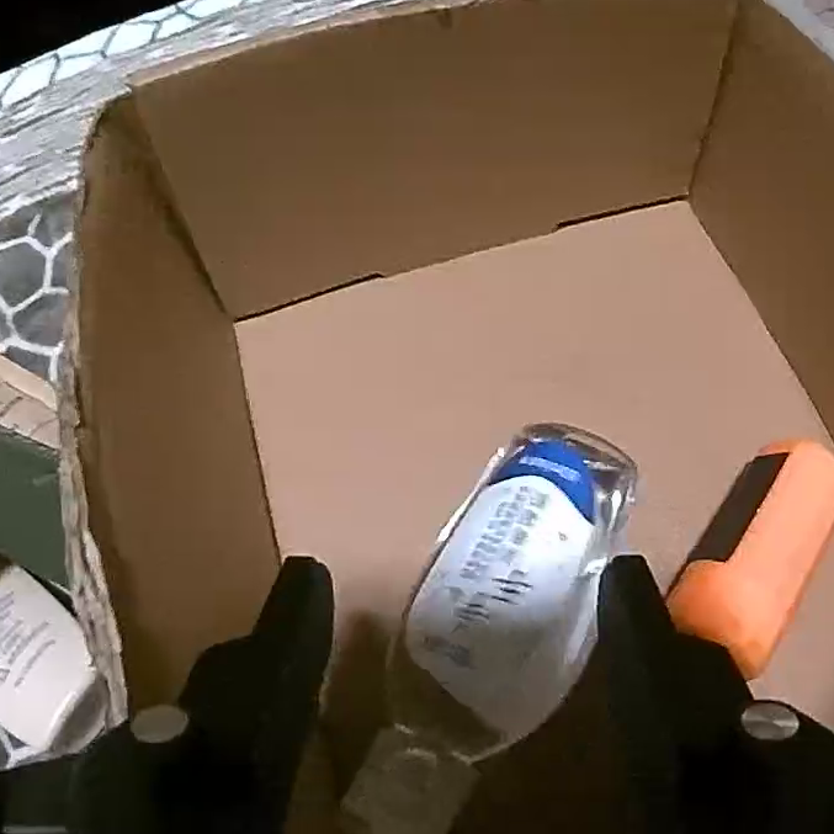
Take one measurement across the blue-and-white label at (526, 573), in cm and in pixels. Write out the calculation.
True span ≈ 5.8 cm
Edges: (458, 700), (585, 466)
Apparent span = √((585 − 458)² + (700 − 466)²) = 266 px
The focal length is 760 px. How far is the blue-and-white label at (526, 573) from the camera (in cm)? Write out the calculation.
Distance = focal length × true span / apparent span = 760 × 5.8 / 266 = 16.6 cm
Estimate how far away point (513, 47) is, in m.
0.174
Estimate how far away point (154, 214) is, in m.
0.168
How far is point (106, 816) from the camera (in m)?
0.061
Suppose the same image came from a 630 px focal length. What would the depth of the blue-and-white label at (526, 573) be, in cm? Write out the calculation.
Distance = focal length × true span / apparent span = 630 × 5.8 / 266 = 13.7 cm
